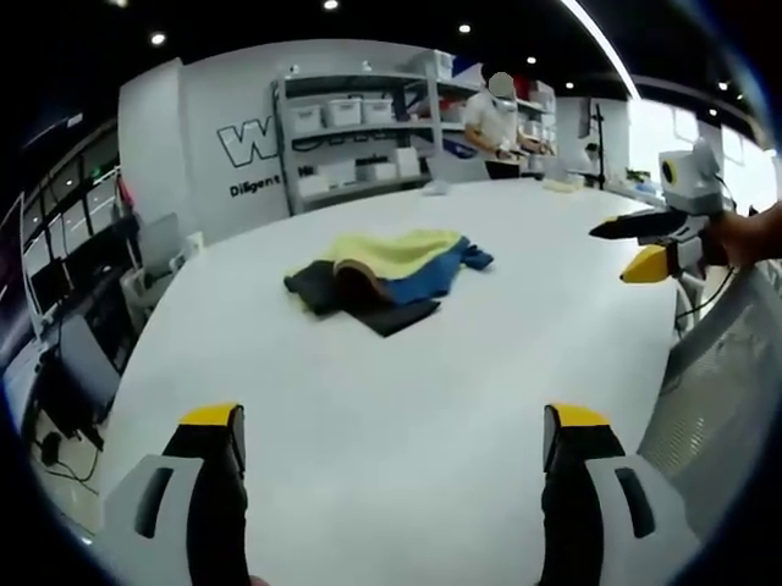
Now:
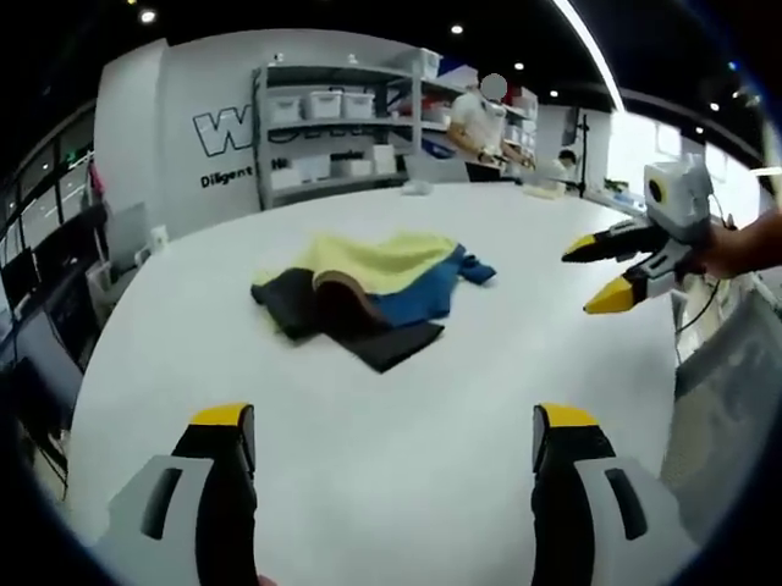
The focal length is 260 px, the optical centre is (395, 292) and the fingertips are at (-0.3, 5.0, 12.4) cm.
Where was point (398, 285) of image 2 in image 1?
[406, 271]
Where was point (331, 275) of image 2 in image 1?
[348, 263]
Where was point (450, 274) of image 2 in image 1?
[453, 262]
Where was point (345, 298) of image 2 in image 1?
[360, 281]
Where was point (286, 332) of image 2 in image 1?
[313, 310]
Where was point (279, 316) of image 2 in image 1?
[308, 298]
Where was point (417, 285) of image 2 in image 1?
[423, 271]
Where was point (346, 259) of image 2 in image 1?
[362, 250]
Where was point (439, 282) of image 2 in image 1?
[442, 269]
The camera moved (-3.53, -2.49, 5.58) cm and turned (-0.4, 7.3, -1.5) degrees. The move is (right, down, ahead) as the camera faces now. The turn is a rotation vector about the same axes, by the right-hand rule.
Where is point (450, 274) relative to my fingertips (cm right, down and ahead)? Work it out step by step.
In image 1: (453, 262)
Lens distortion: small
Without the rotation = (453, 262) rotated by (0.4, -7.3, 1.5) degrees = (420, 262)
Disparity in x = 420 - 450 = -30 px
Pixels from centre = 420 - 395 = 25 px
Depth = (focal length * move right - pixels from centre * move ahead) / disparity = (260 * (-3.53) - 25 * 5.58) / (-30) = (-917.8 - 139.5) / (-30) = -1057.3 / (-30) = 35.2 cm
Right of the camera ~ 7.5 cm
Down from the camera ~ -2.6 cm
From the fingertips = (right, down, depth) - fingertips = (7.5, -2.6, 35.2) - (-0.3, 5.0, 12.4) = (7.8, -7.6, 22.8) cm
Would closing now pinch that exact spot? no
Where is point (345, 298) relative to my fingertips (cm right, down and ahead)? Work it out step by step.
In image 1: (360, 281)
Lens distortion: small
Without the rotation = (360, 281) rotated by (0.4, -7.3, 1.5) degrees = (326, 277)
Disparity in y = 277 - 298 = -21 px
Pixels from centre = 277 - 292 = -15 px
Depth = (focal length * move down - pixels from centre * move ahead) / disparity = (260 * (-2.49) - (-15) * 5.58) / (-21) = (-647.4 - (-83.7)) / (-21) = -563.7 / (-21) = 26.8 cm
Right of the camera = (x - centre x) * depth / focal length = (345 - 395) * 26.8 / 260 = -5.2 cm
Down from the camera = (y - centre y) * depth / focal length = (298 - 292) * 26.8 / 260 = 0.6 cm
From the fingertips = (right, down, depth) - fingertips = (-5.2, 0.6, 26.8) - (-0.3, 5.0, 12.4) = (-4.9, -4.4, 14.4) cm
Would closing now pinch that exact spot? no
